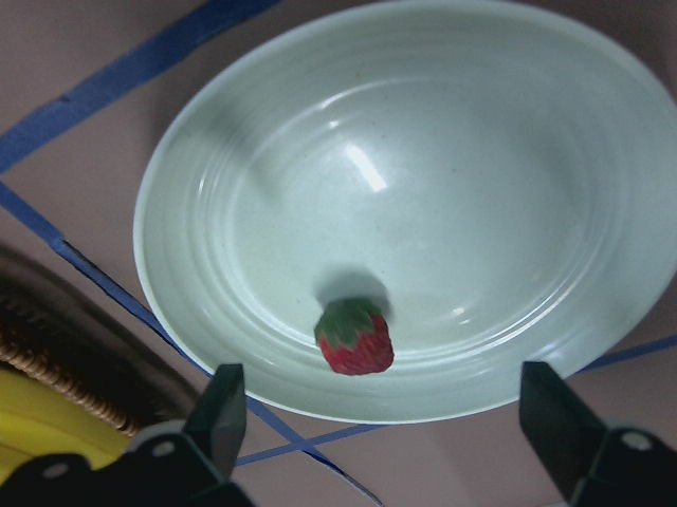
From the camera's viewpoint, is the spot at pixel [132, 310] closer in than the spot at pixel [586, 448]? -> No.
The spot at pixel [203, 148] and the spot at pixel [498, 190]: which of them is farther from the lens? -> The spot at pixel [498, 190].
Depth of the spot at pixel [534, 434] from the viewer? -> 0.135 meters.
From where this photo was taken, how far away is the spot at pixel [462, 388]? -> 0.243 meters.
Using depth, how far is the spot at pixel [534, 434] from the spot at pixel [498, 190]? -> 0.084 meters.
